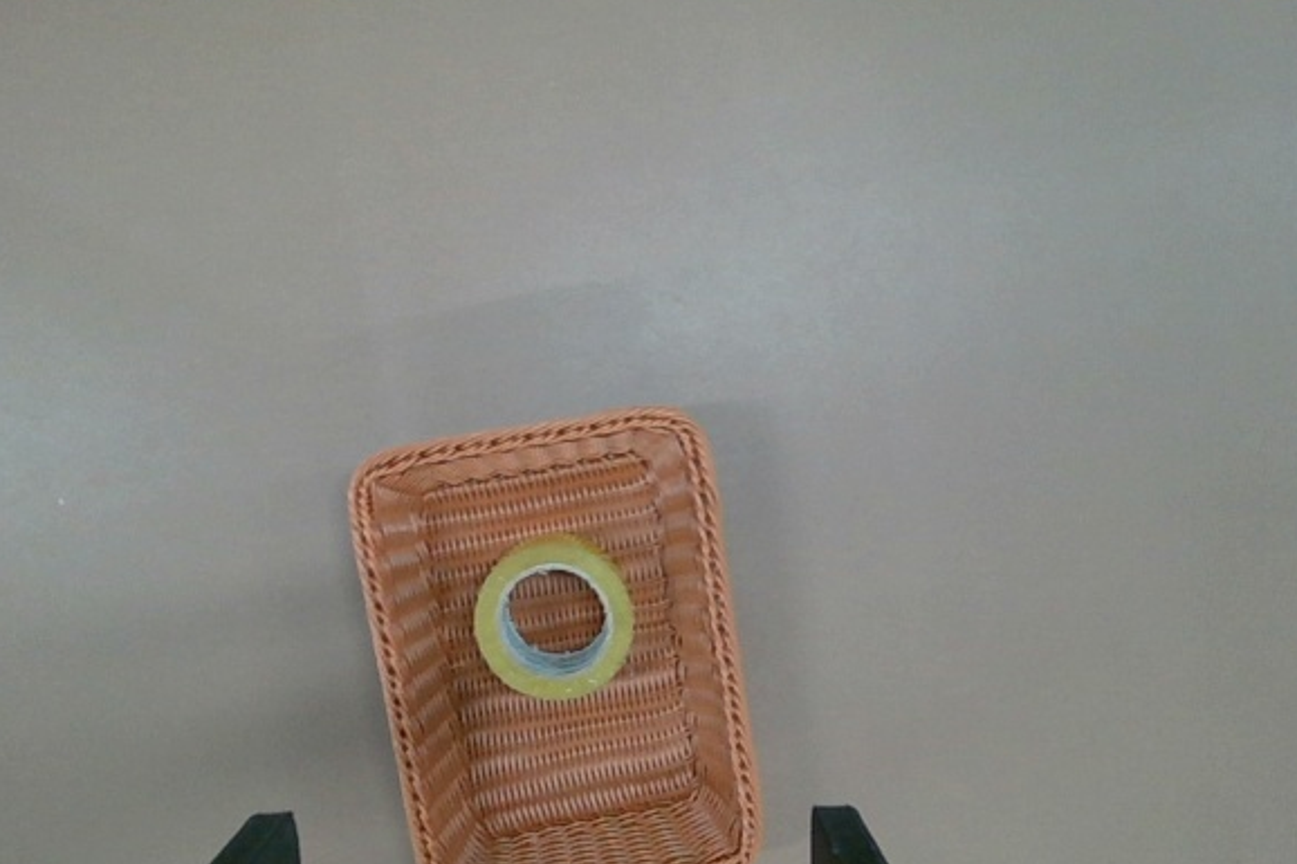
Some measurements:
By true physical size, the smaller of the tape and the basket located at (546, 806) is the tape.
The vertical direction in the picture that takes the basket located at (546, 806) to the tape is up.
